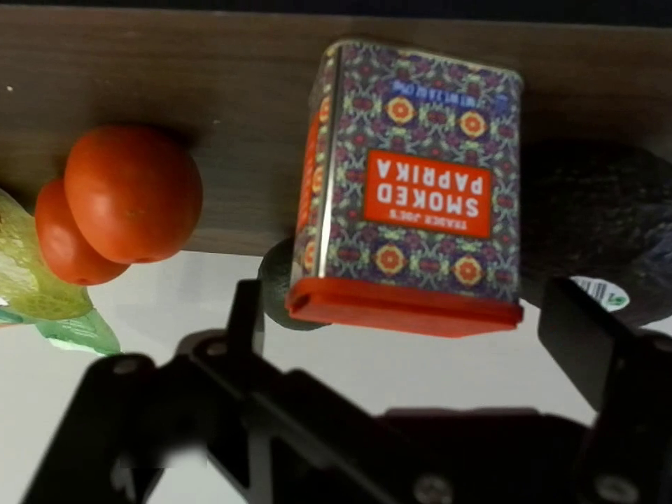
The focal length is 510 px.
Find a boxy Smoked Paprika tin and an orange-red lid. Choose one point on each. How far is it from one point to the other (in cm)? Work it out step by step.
Boxy Smoked Paprika tin: pixel (404, 267), depth ≈ 14.3 cm
Orange-red lid: pixel (326, 299), depth ≈ 13.8 cm
Offset across the image ≈ 2.4 cm
Depth offset = 14.3 - 13.8 = 0.5 cm
Total distance = √(offset across the image² + depth offset²) = √(2.4² + 0.5²) = 2.5 cm
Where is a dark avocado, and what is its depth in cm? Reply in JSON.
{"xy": [619, 226], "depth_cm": 17.0}
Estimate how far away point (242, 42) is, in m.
0.162
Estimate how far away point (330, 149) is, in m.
0.146
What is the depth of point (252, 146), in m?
0.234
